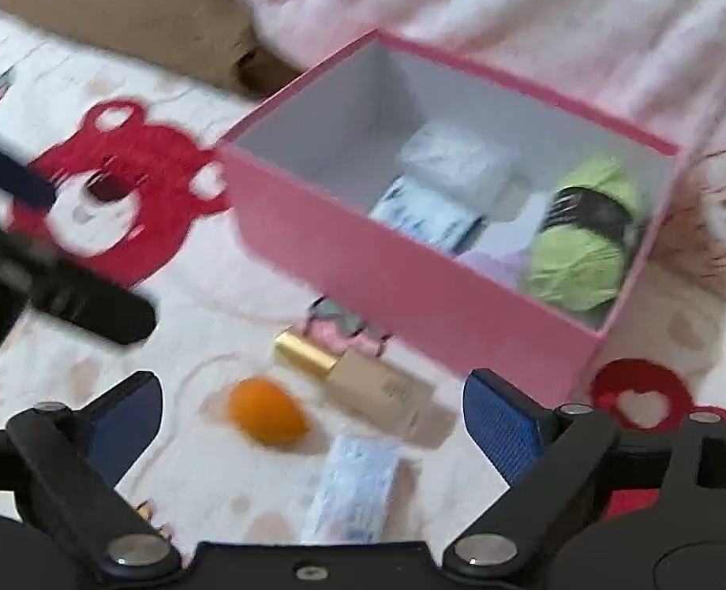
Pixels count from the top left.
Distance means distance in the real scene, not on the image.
The point at (598, 253) from the point at (397, 326), distance? -> 0.148 metres
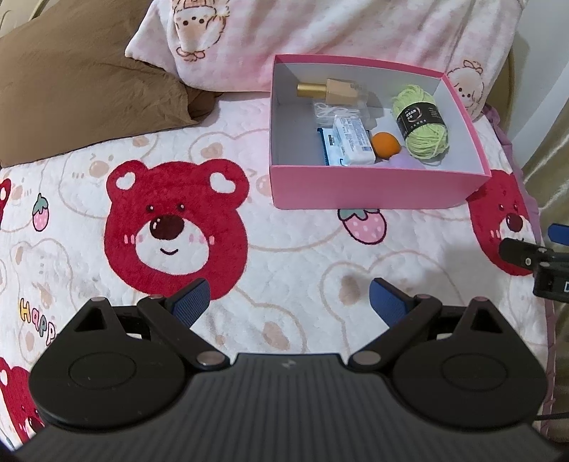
The point at (307, 53) from the point at (219, 97), distance? -> 0.181 metres
